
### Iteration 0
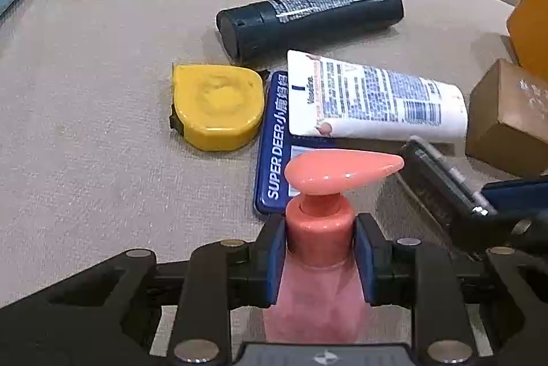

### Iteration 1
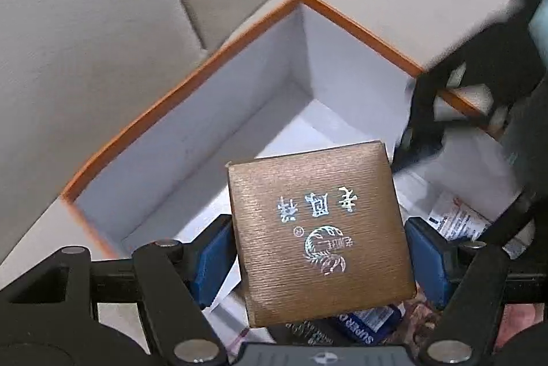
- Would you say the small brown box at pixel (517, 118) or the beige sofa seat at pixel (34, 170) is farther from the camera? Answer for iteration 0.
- The small brown box
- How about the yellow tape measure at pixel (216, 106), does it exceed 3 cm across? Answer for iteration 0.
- Yes
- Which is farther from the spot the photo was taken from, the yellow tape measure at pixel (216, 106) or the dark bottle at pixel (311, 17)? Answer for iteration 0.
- The dark bottle
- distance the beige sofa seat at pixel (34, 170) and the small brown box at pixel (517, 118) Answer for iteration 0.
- Approx. 27.5 cm
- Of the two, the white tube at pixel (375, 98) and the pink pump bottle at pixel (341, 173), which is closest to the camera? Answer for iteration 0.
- The pink pump bottle
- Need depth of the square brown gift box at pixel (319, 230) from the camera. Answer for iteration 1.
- Approx. 13.1 cm
